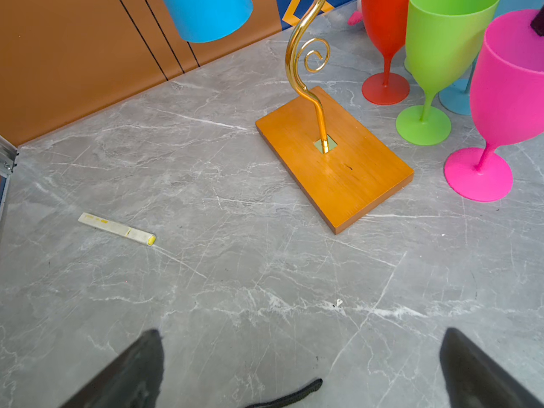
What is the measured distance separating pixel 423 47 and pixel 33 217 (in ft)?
1.918

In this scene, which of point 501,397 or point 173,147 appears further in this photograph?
point 173,147

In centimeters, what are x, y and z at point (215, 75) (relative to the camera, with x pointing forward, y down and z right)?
(56.8, -23.9, -10.9)

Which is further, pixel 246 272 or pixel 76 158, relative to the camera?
pixel 76 158

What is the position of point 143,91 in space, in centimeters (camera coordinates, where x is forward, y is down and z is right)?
(63.2, -22.7, -27.1)

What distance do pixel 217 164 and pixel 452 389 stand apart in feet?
1.314

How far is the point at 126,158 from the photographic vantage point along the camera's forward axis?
50.3cm

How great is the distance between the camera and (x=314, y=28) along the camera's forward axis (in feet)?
1.885

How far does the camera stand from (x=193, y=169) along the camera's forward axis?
45.2 cm

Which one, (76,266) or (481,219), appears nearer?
(481,219)

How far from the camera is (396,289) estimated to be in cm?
29.4

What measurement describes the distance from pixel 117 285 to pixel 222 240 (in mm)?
135

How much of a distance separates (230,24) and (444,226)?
1.000 ft

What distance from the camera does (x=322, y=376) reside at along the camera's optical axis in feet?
0.913

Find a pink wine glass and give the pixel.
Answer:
(524, 85)

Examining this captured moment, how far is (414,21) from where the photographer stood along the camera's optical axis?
264 millimetres

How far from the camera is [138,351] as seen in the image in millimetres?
89

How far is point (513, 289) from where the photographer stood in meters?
0.265
